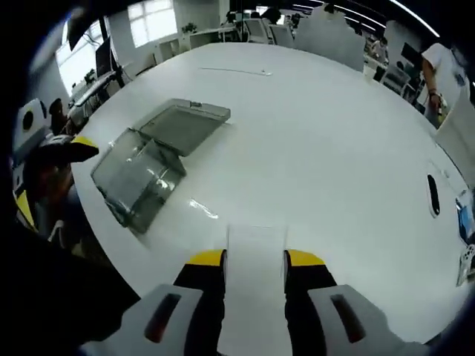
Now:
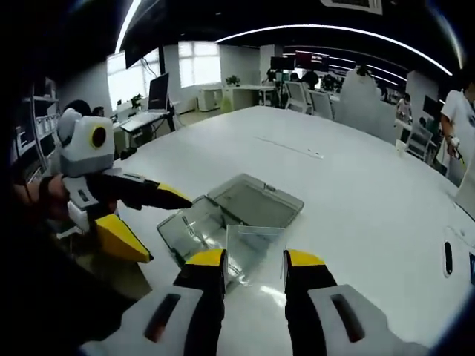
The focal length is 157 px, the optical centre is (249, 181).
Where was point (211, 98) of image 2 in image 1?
[168, 50]
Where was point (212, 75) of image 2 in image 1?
[167, 28]
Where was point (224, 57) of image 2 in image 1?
[179, 8]
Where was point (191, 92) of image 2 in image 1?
[146, 49]
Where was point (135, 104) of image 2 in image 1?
[89, 80]
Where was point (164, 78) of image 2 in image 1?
[106, 42]
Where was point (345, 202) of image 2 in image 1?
[292, 111]
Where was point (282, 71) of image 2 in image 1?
[242, 11]
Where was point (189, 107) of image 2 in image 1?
[146, 64]
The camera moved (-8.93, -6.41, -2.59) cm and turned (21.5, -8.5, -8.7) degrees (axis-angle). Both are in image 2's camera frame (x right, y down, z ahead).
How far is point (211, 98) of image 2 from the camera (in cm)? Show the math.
Match in image 1: (168, 50)
Lens distortion: too large to triangulate
Depth ~ 429.3 cm
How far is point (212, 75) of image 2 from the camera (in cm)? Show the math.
Match in image 1: (167, 28)
Lens distortion: too large to triangulate
Depth ~ 429.7 cm
